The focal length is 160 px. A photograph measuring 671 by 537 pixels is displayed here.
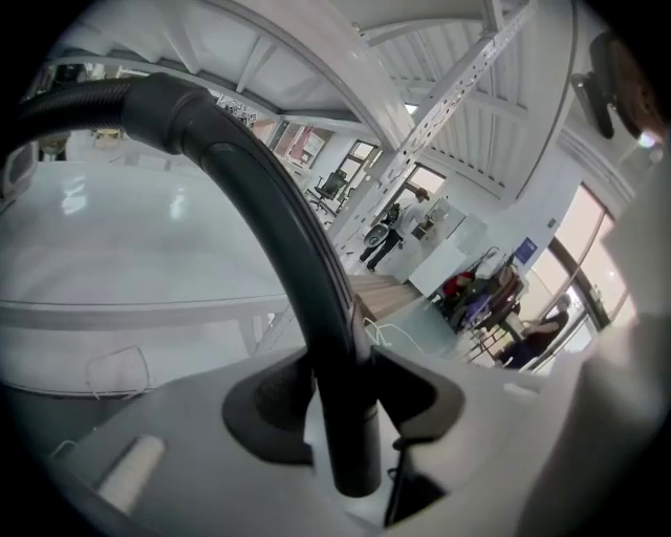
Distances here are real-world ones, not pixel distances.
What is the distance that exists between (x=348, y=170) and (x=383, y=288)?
4309mm

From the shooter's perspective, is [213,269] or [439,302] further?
[439,302]

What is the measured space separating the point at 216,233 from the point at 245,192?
0.35 m

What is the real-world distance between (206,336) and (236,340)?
5.25 inches

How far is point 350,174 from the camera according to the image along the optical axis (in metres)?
4.54

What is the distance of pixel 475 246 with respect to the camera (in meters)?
2.31

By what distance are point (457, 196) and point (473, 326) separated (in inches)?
100.04

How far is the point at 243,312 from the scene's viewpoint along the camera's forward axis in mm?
253

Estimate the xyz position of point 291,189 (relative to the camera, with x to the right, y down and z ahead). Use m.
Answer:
(-0.020, -0.035, 0.063)

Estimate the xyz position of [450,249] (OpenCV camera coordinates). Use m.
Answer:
(1.921, -0.351, 2.409)

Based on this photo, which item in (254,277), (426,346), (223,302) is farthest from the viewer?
(426,346)

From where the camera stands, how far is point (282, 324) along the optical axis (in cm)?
38.0

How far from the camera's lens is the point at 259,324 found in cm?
51.0

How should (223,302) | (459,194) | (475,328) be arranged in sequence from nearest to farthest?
(223,302) < (475,328) < (459,194)

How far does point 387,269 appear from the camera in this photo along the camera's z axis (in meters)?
3.13

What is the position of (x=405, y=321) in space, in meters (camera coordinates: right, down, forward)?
(0.639, 0.509, 1.434)

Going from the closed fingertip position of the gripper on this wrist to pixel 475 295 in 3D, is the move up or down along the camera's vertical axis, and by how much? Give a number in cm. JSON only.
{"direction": "down", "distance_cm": 36.5}

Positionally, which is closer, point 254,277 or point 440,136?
point 254,277

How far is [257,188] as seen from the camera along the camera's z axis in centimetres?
5.8

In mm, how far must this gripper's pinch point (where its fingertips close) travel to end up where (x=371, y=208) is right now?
212

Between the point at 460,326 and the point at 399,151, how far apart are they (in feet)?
10.07

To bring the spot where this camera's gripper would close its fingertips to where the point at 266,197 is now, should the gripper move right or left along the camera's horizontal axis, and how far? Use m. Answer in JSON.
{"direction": "left", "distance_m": 0.038}

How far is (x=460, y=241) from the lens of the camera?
2433 millimetres

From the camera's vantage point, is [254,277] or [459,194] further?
[459,194]

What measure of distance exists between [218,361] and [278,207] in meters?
0.72

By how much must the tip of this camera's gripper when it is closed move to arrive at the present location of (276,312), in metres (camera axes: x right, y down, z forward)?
(-0.142, 0.037, 0.206)

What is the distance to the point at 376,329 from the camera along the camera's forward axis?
3.400 feet
